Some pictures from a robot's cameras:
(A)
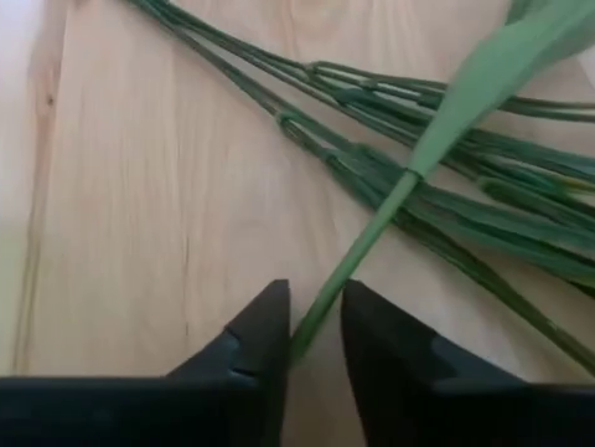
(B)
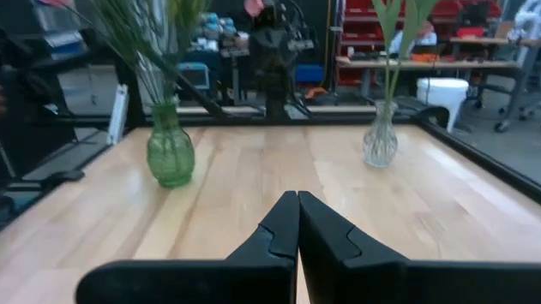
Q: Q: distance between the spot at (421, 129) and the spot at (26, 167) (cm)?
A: 290.3cm
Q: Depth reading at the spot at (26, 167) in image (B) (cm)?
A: 229.2cm
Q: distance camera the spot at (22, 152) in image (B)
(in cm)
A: 226.4cm
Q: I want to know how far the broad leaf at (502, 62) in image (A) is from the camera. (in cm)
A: 11.4cm
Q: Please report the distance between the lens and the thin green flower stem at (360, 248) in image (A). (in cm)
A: 11.2cm
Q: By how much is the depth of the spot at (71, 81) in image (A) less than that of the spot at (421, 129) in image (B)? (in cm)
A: 53.7cm
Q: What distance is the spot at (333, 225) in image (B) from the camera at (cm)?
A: 7.4cm
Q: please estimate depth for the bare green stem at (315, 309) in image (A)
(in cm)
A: 10.9cm
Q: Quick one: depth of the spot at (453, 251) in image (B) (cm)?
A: 30.6cm
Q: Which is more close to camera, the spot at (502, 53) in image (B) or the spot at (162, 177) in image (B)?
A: the spot at (162, 177) in image (B)
